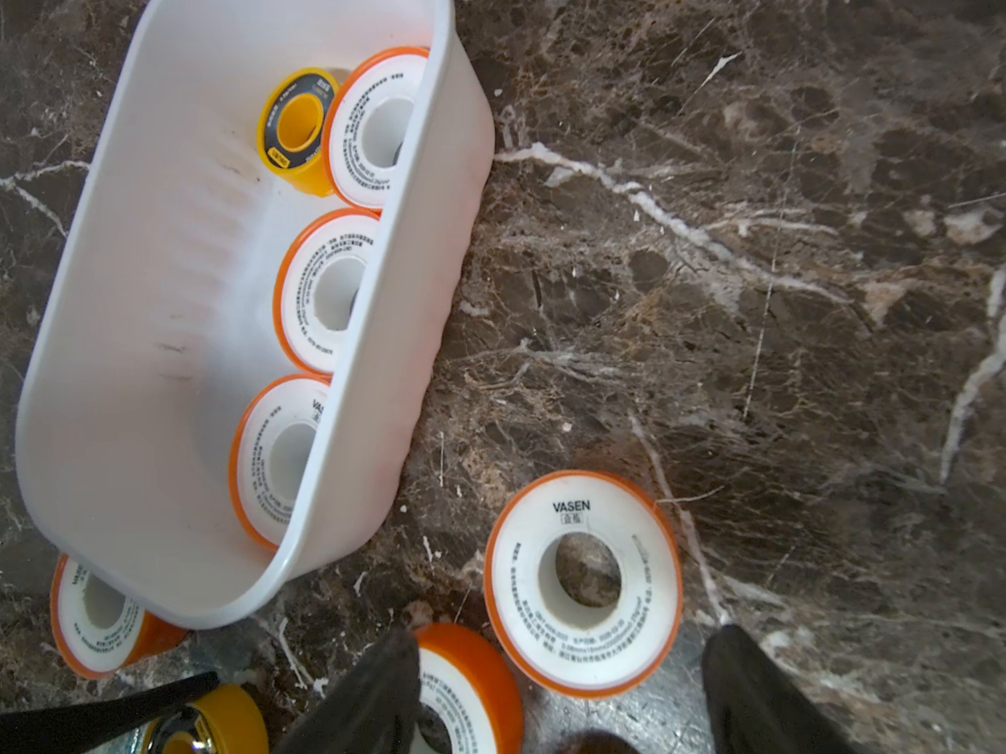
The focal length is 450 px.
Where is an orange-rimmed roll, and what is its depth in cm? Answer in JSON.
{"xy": [108, 633], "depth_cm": 22.3}
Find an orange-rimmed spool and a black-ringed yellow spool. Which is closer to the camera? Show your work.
Orange-rimmed spool: at (591, 652), depth ~ 15.5 cm
Black-ringed yellow spool: at (290, 125), depth ~ 22.6 cm
Depths: 15.5 < 22.6
Closer to the camera: orange-rimmed spool
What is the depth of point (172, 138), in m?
0.21
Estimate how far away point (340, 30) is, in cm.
21.2
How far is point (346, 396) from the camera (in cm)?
14.3
